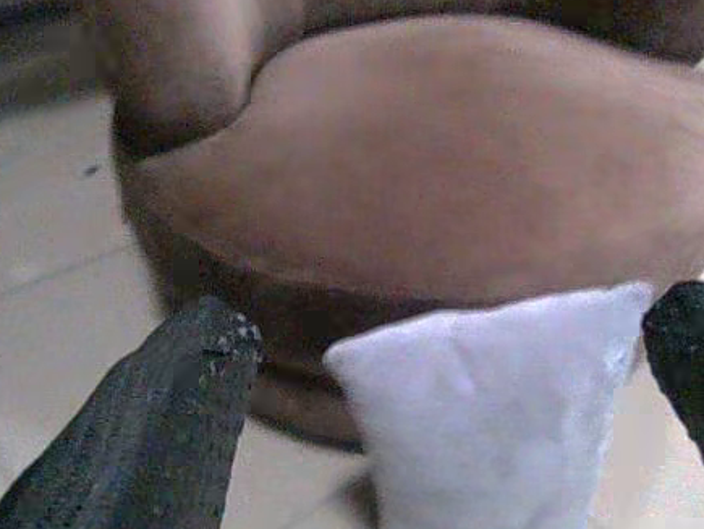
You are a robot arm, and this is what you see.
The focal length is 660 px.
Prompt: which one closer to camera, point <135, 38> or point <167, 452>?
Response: It's point <167, 452>.

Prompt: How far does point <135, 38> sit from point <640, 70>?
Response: ~594 millimeters

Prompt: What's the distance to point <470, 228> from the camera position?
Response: Roughly 570 millimeters from the viewpoint.

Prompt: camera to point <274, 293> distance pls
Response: Estimated at 592 millimeters.

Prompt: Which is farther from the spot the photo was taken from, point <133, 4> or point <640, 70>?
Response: Point <640, 70> is farther.

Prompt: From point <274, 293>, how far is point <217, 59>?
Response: Estimated: 235 millimeters.

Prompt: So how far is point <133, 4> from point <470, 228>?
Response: Best guess: 340 millimeters.

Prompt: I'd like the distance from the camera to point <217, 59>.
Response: 642 millimeters.

